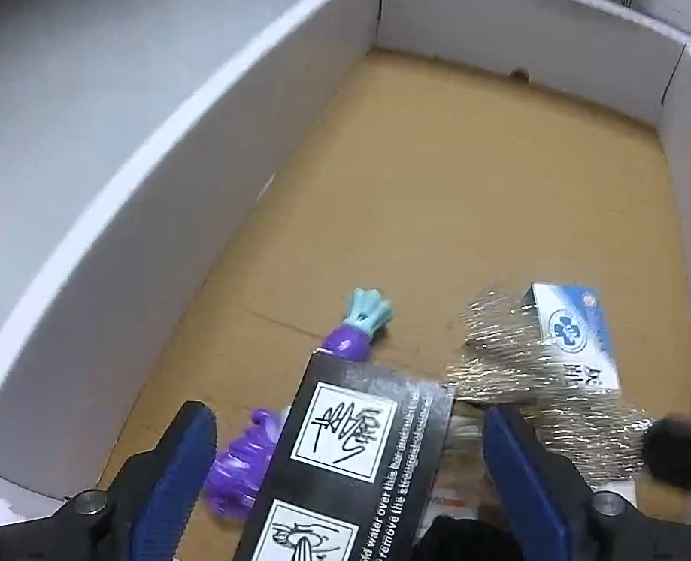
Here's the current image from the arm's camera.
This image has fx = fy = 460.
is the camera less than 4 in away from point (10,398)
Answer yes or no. No.
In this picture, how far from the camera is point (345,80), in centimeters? Estimated at 36.3 cm.
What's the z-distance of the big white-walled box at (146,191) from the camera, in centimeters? Roughly 19.0 cm.
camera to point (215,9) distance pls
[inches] It's roughly 71.5 in from the lens.
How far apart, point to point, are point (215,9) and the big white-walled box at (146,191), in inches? My estimate is 82.4 in.
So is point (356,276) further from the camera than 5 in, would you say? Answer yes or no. Yes.
